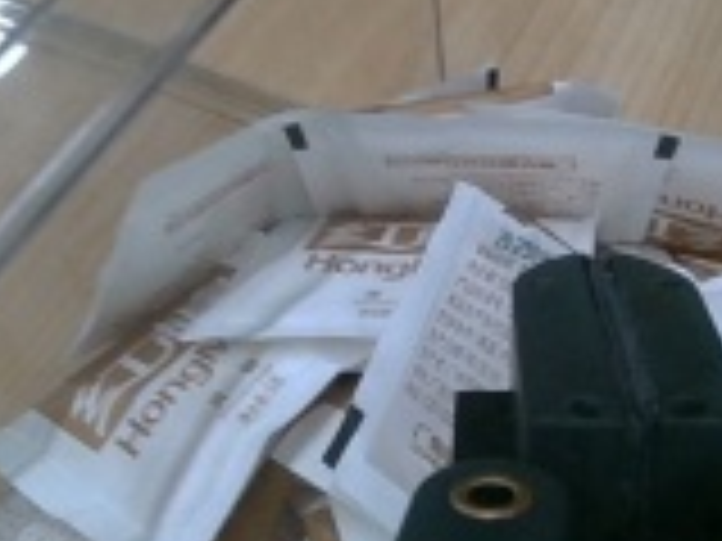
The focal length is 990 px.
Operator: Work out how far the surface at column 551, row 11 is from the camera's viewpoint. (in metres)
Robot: The depth is 0.186 metres.
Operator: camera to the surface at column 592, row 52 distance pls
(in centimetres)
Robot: The depth is 18.8 centimetres.
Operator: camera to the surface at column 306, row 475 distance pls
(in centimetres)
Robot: The camera is 16.0 centimetres from the surface at column 306, row 475.
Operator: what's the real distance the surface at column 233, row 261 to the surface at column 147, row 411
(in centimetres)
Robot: Approximately 3.7 centimetres.
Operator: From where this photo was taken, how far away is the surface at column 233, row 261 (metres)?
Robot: About 0.196 metres.
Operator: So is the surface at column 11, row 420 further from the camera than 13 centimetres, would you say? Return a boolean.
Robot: true
